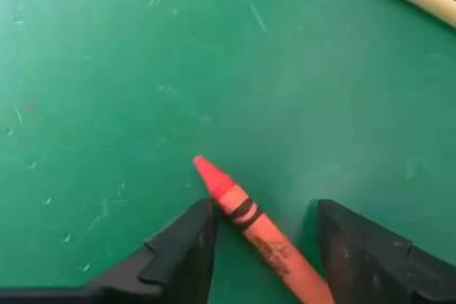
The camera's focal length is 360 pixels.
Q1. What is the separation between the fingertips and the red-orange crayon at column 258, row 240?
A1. 0.3 in away.

